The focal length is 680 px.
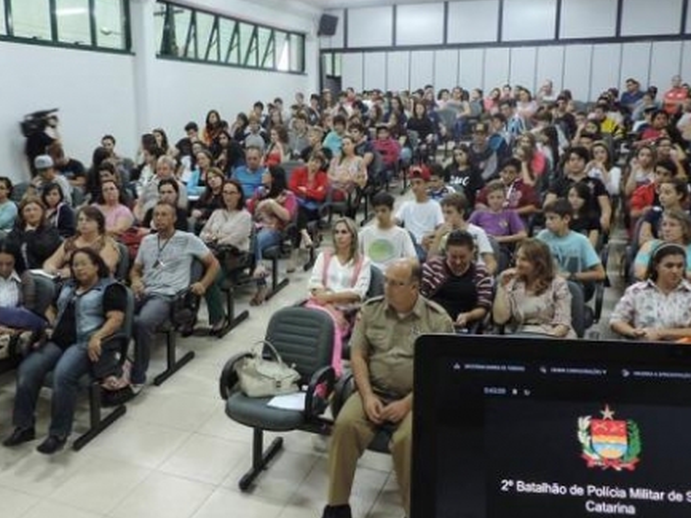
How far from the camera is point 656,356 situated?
649mm

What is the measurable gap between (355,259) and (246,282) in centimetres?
180

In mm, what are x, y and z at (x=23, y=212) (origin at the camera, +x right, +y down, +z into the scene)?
(-2489, -357, 5115)

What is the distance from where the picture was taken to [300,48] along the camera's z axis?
15.6 m

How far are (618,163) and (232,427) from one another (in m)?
7.13

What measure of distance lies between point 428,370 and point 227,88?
12.4 metres

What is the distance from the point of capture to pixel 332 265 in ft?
15.3

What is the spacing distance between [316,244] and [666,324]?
4.41 meters

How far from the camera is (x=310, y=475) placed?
355 cm

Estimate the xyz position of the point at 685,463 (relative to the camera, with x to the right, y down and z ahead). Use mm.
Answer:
(317, 191, 650)

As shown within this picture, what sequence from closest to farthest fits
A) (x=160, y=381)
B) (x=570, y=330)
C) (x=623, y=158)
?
(x=570, y=330) → (x=160, y=381) → (x=623, y=158)

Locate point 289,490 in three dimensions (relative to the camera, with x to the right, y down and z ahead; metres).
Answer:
(-0.28, 1.17, 3.41)

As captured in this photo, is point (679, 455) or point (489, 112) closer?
point (679, 455)

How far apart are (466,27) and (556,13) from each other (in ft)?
6.13

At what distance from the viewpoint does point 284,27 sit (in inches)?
569

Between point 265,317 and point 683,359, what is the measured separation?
5317 millimetres

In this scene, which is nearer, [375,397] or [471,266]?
[375,397]

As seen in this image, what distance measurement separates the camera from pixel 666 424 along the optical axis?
0.65 metres

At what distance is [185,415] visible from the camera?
4163 millimetres

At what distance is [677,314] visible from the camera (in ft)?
12.6

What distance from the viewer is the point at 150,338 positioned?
4.53 metres

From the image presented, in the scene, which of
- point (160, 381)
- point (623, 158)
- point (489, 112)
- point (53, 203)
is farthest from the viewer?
point (489, 112)

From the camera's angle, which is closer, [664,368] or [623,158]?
[664,368]
